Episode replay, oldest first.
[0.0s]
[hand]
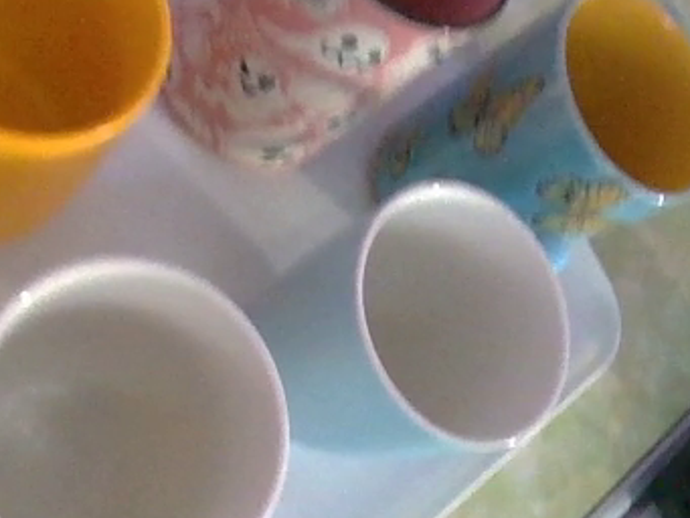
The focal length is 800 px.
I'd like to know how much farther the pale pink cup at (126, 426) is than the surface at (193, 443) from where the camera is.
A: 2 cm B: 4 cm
B

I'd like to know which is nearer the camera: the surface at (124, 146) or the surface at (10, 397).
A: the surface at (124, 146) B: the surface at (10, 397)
B

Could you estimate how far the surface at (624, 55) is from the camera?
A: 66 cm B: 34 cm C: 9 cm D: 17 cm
B

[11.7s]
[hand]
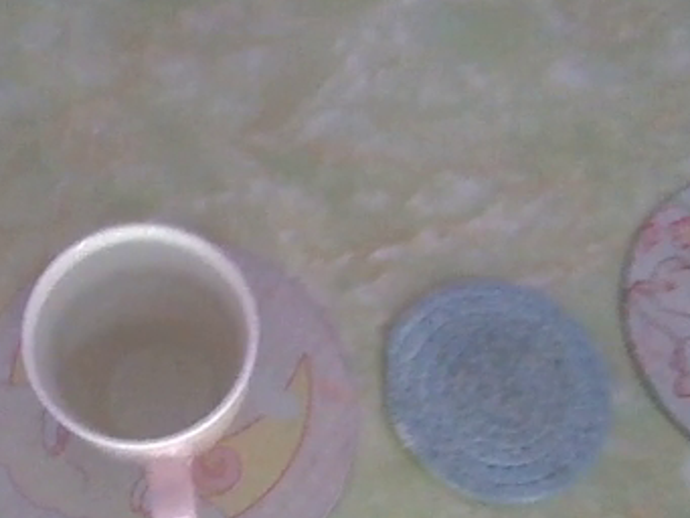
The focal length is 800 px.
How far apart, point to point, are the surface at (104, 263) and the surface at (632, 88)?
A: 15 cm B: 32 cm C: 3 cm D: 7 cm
B

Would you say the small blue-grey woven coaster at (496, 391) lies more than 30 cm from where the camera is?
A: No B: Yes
B

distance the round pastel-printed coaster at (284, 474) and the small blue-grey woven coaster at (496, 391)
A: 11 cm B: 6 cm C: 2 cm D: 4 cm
A

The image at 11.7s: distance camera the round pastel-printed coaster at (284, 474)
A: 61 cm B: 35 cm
B

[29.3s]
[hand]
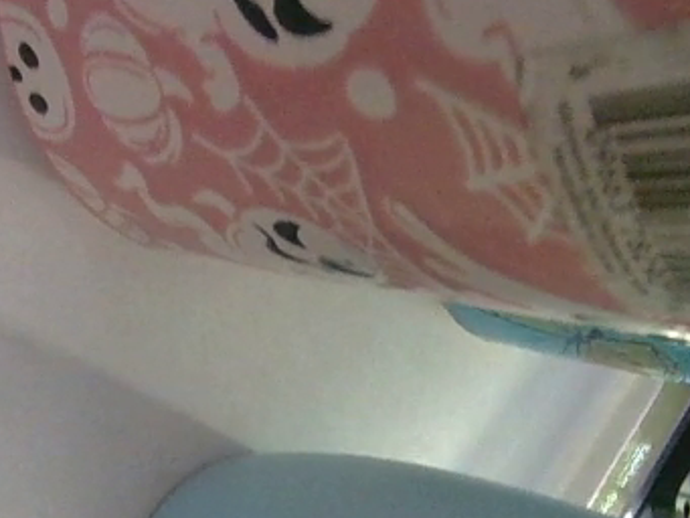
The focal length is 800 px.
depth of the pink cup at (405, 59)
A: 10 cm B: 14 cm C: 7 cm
C

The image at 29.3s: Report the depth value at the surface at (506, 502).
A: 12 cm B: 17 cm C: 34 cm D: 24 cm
A

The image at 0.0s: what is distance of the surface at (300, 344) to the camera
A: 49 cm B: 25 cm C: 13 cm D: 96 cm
B

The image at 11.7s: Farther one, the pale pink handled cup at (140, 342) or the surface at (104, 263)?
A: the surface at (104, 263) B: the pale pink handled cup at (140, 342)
B

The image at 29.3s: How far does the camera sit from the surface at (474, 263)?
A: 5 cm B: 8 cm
B

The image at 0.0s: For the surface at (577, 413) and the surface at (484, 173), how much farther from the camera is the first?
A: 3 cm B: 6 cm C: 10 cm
C

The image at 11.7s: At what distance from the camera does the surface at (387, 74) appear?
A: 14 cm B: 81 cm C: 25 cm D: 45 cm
D

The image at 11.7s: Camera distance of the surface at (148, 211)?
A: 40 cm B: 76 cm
A

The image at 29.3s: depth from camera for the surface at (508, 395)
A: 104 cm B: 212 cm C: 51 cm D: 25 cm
D

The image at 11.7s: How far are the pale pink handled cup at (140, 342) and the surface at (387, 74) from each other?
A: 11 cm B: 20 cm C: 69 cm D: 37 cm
B

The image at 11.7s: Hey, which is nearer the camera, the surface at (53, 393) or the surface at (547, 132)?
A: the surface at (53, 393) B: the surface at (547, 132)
A

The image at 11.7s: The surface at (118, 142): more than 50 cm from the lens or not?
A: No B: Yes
A

